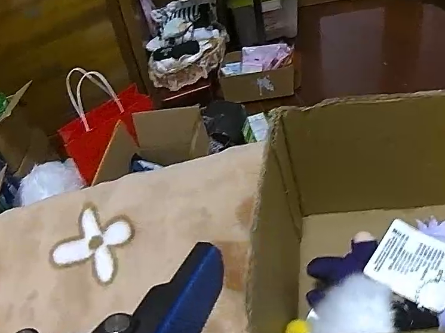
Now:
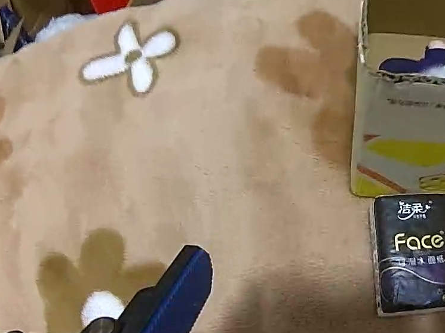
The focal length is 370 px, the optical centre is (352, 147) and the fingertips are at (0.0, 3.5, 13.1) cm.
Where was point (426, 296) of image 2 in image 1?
out of view
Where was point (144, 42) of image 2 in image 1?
[104, 228]
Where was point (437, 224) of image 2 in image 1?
out of view
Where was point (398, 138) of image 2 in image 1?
out of view
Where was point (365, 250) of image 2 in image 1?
out of view
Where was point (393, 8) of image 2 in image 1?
[320, 194]
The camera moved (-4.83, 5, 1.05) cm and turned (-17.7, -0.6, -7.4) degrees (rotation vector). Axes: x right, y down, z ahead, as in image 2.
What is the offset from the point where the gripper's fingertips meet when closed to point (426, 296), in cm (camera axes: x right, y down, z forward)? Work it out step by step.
In image 1: out of view, so can't triangulate
Depth ≈ 17.2 cm
Right of the camera ≈ 3.7 cm
Down from the camera ≈ 7.5 cm
Offset = (right, down, depth) - fingertips = (3.7, 7.5, 17.2) - (0.0, 3.5, 13.1) = (3.7, 4.0, 4.1) cm
Between the fingers? no
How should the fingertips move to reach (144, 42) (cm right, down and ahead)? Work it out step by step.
In image 1: (104, 228)
Lens distortion: too large to triangulate
Depth ≈ 27.8 cm
Right of the camera ≈ -18.3 cm
Down from the camera ≈ -9.2 cm
Offset = (right, down, depth) - fingertips = (-18.3, -9.2, 27.8) - (0.0, 3.5, 13.1) = (-18.3, -12.7, 14.7) cm
Between the fingers? no
